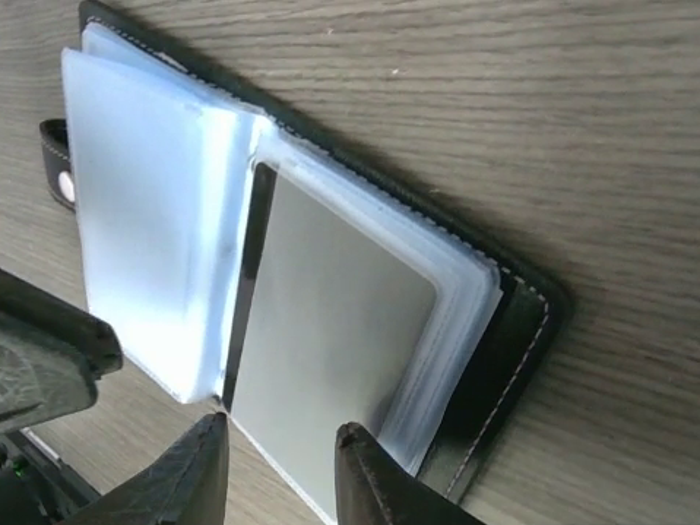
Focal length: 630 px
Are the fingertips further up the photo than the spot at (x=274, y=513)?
yes
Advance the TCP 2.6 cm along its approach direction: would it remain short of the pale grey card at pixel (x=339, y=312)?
no
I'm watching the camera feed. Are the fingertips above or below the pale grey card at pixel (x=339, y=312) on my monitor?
below
